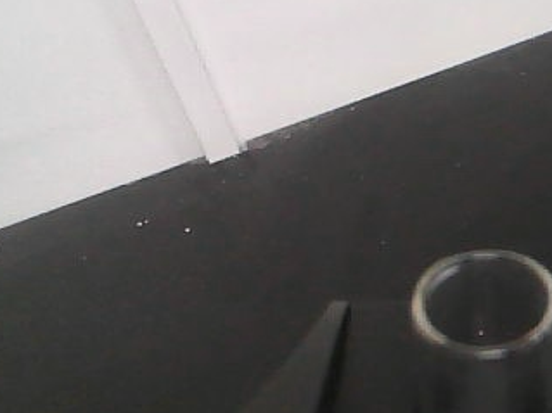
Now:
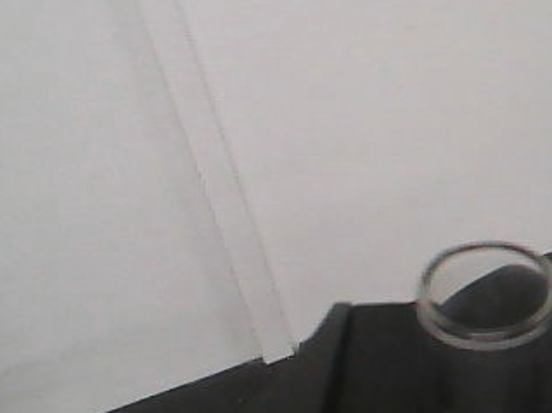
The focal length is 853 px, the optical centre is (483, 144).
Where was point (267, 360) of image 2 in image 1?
[210, 158]
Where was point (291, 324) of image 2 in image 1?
[237, 125]
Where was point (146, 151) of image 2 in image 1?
out of view
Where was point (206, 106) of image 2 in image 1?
out of view
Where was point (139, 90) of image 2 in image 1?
out of view
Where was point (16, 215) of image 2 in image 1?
out of view
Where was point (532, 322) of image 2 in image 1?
on the gripper
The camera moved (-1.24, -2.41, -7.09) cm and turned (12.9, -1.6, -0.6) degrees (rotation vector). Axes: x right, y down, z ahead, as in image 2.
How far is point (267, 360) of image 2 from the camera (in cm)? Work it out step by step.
Same point in image 1: (210, 158)
Lens distortion: small
With the camera's turn undone = (210, 158) rotated by (-12.9, 1.6, 0.6) degrees = (227, 350)
Shift in x = 227 - 267 = -40 px
Pixels from centre = 227 - 483 = -256 px
Depth = (focal length * move right - pixels from centre * move ahead) / shift = (853 * (-1.24) - (-256) * (-7.09)) / (-40) = (-1057.72 - 1815.04) / (-40) = -2872.76 / (-40) = 71.8 cm
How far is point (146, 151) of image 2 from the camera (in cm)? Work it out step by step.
Same point in image 1: out of view, so can't triangulate
Depth: about 63.7 cm
